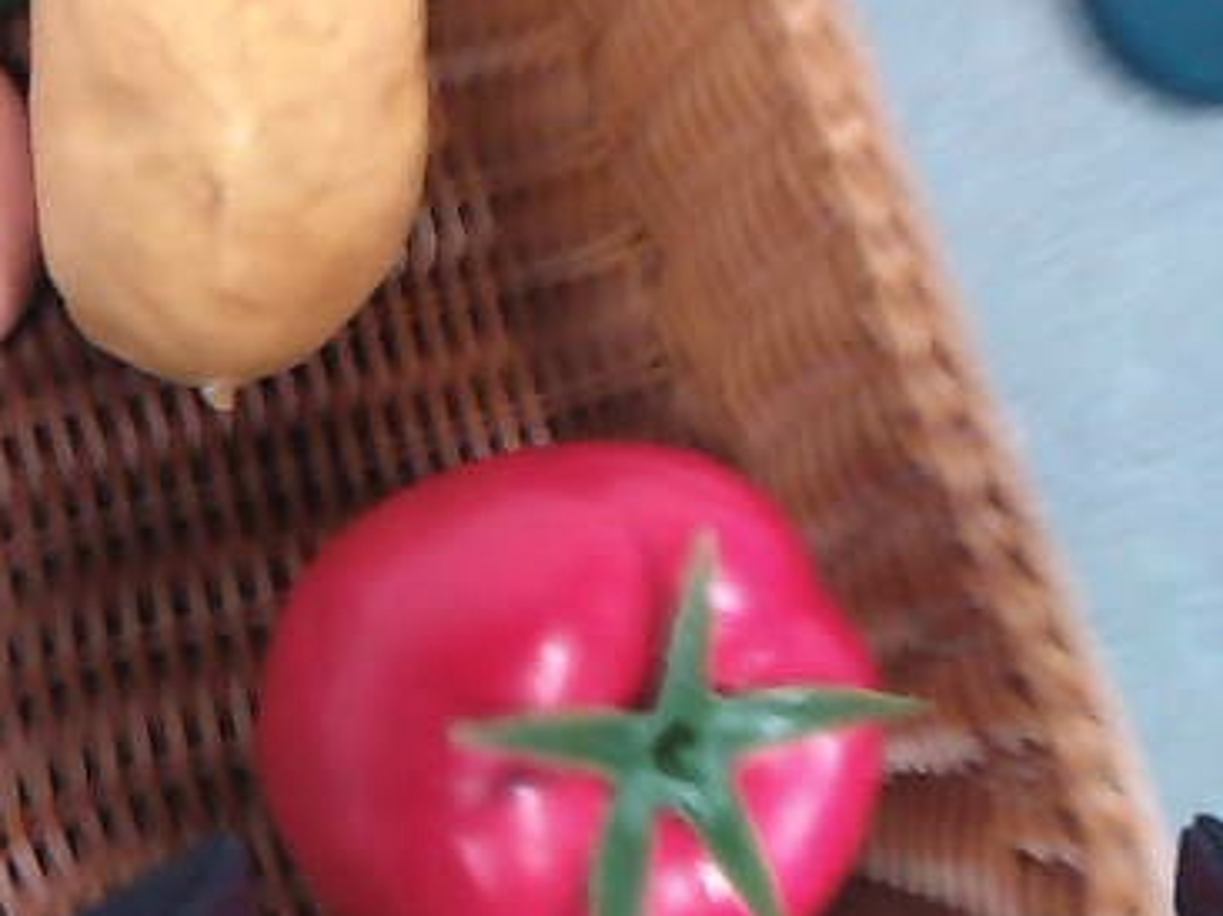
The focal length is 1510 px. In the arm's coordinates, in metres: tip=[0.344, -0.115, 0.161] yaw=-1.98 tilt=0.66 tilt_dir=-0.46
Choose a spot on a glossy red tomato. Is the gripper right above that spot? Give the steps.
Glossy red tomato: pixel (576, 723)
Where the gripper would land: (706, 906)
Offset right in the picture ≈ -0.015 m
Offset up in the picture ≈ 0.021 m
Picture right, in the arm's axes = (cos(yaw), sin(yaw)) = (cos(-1.98), sin(-1.98)) = (-0.398, -0.917)
Picture up, in the arm's axes = (-sin(yaw), cos(yaw)) = (0.917, -0.398)
Move = offset right × picture right + offset up × picture up = -0.015 × (-0.398, -0.917) + 0.021 × (0.917, -0.398) = (0.025, 0.005) m
New position = tip + move = (0.344, -0.115) + (0.025, 0.005) = (0.369, -0.110) m
Length of the move = √(0.025² + 0.005²) = 0.025 m
Lined up (within 0.02 m)? 0.025 ≥ 0.02, so no
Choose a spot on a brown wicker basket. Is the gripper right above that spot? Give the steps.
Brown wicker basket: pixel (943, 402)
Where the gripper would land: (706, 906)
Offset right in the picture ≈ 0.035 m
Offset up in the picture ≈ 0.070 m
Picture right, in the arm's axes = (cos(yaw), sin(yaw)) = (cos(-1.98), sin(-1.98)) = (-0.398, -0.917)
Picture up, in the arm's axes = (-sin(yaw), cos(yaw)) = (0.917, -0.398)
Move = offset right × picture right + offset up × picture up = 0.035 × (-0.398, -0.917) + 0.070 × (0.917, -0.398) = (0.050, -0.060) m
New position = tip + move = (0.344, -0.115) + (0.050, -0.060) = (0.394, -0.175) m
Length of the move = √(0.050² + (-0.060)²) = 0.078 m
Lined up (within 0.02 m)? 0.078 ≥ 0.02, so no
